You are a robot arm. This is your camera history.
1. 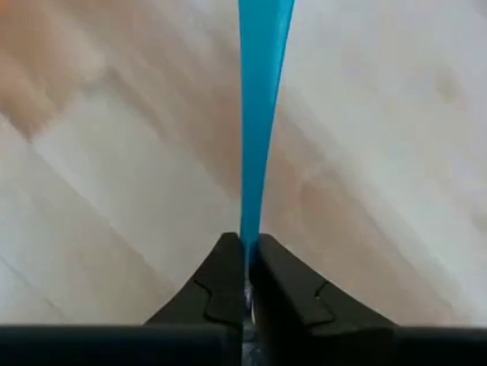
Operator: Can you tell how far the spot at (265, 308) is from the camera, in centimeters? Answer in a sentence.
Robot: From the viewpoint of this photo, the spot at (265, 308) is 8.3cm away.
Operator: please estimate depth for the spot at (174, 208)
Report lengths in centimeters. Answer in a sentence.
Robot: The estimated depth of the spot at (174, 208) from the camera is 14.7cm.
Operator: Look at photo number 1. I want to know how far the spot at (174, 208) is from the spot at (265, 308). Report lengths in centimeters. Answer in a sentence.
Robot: The Euclidean distance from the spot at (174, 208) to the spot at (265, 308) measures 7.4cm.
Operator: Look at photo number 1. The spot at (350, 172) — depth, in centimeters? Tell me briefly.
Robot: Measured from the camera, the spot at (350, 172) is 14.9cm away.
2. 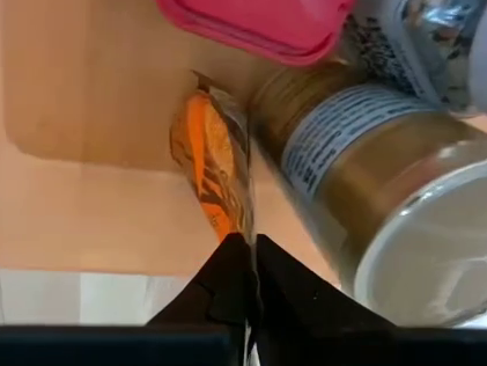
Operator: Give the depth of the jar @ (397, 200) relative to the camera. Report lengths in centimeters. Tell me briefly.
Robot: The camera's distance to the jar @ (397, 200) comes out to 9.6cm.
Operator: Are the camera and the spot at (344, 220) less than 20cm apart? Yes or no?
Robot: Yes.
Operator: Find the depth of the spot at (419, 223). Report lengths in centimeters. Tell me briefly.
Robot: The spot at (419, 223) is at a depth of 9.7cm.
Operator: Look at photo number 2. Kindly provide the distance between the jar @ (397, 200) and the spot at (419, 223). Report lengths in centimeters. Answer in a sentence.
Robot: As the crow flies, the jar @ (397, 200) to the spot at (419, 223) is 0.8cm.
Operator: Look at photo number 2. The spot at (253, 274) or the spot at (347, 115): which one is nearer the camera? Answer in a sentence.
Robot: For the spot at (253, 274) versus the spot at (347, 115), closer to the camera is the spot at (253, 274).
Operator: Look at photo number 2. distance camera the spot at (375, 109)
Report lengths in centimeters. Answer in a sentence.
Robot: The camera's distance to the spot at (375, 109) comes out to 11.7cm.
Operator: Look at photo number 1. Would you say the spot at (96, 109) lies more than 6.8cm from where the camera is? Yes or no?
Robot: Yes.
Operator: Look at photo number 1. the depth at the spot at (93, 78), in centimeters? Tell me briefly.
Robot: The spot at (93, 78) lies at roughly 13.4cm from the camera.
